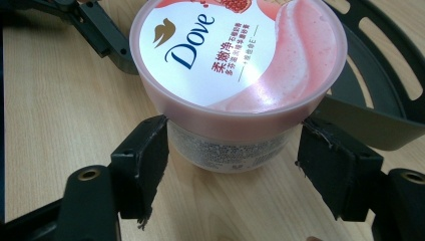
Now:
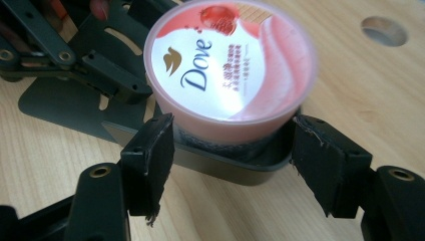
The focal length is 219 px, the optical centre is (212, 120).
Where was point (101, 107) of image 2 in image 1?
hidden
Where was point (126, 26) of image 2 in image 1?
hidden
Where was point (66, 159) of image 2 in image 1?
hidden
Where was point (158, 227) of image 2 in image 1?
hidden
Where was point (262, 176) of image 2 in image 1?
[413, 138]
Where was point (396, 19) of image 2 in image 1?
out of view
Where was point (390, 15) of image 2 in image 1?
out of view
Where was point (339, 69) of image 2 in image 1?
out of view
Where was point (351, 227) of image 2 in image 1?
out of view
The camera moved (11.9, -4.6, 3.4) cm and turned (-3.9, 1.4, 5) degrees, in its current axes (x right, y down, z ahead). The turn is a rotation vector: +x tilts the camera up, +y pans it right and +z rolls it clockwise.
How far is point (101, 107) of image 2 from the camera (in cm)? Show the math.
In image 1: hidden, so can't triangulate
Estimated depth ≈ 18.2 cm
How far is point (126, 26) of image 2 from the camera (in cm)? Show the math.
In image 1: hidden, so can't triangulate
Estimated depth ≈ 22.8 cm
